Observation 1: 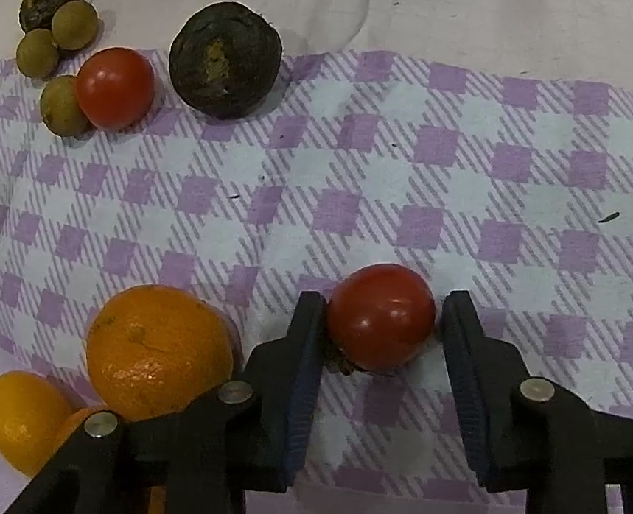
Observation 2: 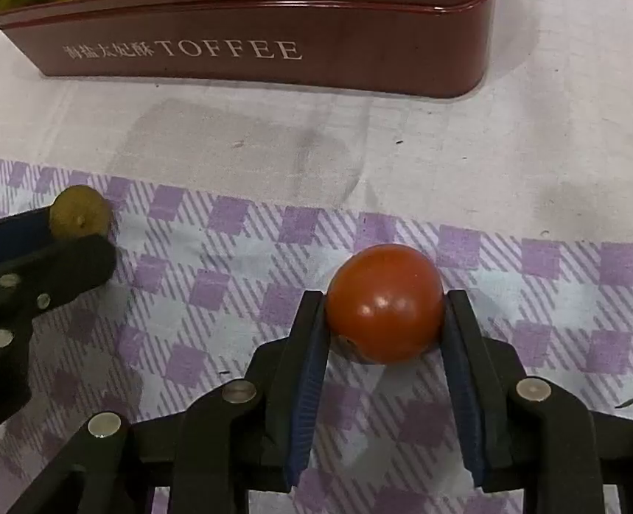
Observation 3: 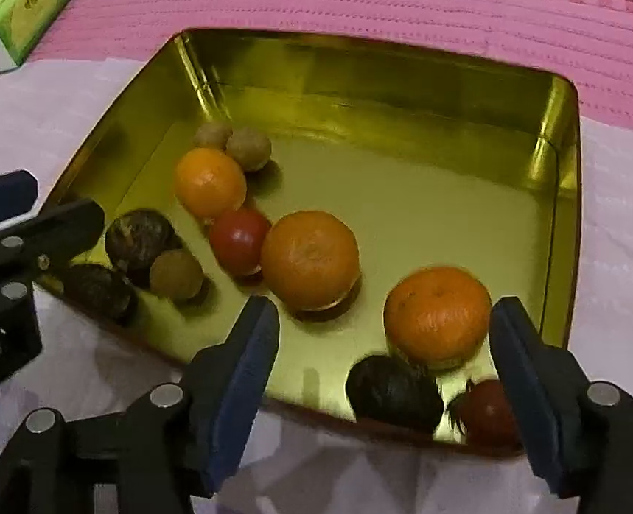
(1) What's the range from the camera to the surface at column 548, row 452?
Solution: 6.9 cm
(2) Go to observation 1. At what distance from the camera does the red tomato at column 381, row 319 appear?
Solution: 10.4 cm
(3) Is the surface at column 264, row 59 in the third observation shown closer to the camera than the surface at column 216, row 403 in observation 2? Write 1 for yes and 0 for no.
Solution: 0
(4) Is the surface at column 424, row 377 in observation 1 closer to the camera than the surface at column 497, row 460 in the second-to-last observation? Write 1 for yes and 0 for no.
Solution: 0
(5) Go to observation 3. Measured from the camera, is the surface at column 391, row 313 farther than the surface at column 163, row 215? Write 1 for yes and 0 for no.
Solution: 0
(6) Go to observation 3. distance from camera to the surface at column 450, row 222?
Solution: 21.4 cm
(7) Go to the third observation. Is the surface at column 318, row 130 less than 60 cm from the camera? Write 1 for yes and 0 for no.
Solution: 1
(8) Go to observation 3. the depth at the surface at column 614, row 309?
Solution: 17.6 cm
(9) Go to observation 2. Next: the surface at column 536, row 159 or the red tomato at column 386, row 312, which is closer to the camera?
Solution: The red tomato at column 386, row 312
